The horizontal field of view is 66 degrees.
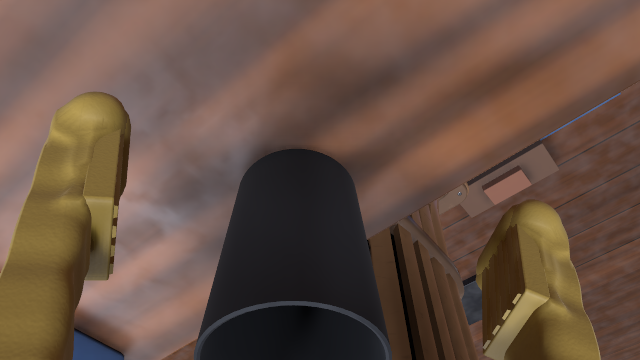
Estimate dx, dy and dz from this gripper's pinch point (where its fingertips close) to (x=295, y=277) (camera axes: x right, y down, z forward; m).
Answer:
(-0.007, 0.027, 0.016)

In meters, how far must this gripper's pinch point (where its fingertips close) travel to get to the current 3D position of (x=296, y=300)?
0.03

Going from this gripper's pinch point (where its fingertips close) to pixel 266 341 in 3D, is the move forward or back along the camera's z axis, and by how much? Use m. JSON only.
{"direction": "forward", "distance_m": 0.066}

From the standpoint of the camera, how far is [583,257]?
1.42 m

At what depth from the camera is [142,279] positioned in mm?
270

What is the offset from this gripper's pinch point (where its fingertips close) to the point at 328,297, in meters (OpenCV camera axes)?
(0.003, 0.032, 0.012)

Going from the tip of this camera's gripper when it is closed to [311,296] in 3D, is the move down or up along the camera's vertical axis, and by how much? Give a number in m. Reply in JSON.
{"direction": "down", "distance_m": 0.032}

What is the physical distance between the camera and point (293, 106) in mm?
206

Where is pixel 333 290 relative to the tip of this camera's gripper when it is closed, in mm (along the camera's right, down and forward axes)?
(5, 31, 15)

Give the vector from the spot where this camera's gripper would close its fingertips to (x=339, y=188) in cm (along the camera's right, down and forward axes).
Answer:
(0.8, 0.0, 6.7)

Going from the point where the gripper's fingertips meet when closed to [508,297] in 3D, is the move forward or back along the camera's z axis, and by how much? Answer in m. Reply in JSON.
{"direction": "back", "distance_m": 0.024}

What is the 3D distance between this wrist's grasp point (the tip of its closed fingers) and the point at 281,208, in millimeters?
48

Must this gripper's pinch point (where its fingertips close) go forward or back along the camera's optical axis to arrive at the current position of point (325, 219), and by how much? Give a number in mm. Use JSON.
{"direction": "forward", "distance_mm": 43}

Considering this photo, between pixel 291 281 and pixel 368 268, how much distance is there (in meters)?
0.04

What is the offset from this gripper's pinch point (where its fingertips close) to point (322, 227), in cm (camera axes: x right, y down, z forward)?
(0.1, 1.4, 3.9)

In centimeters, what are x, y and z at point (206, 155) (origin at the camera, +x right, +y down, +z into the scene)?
(-5.1, -1.1, 22.0)

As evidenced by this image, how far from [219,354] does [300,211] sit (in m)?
0.06

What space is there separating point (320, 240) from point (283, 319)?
0.200 ft

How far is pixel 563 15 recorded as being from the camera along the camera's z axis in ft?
0.61

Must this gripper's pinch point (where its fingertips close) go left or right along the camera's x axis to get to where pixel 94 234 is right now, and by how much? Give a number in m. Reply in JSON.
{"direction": "left", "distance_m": 0.044}
